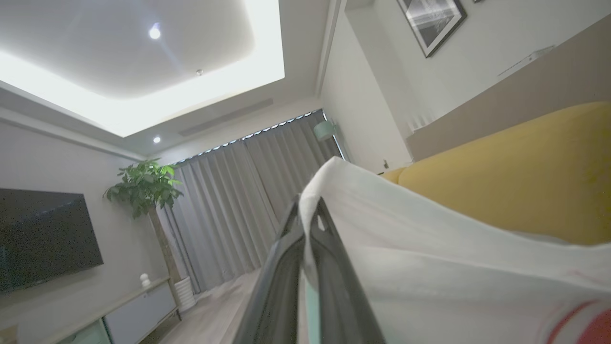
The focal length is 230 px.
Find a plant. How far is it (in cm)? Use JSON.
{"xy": [145, 189], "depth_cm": 275.3}
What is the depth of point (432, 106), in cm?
184.5
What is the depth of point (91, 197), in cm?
235.2
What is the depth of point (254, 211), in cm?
367.2
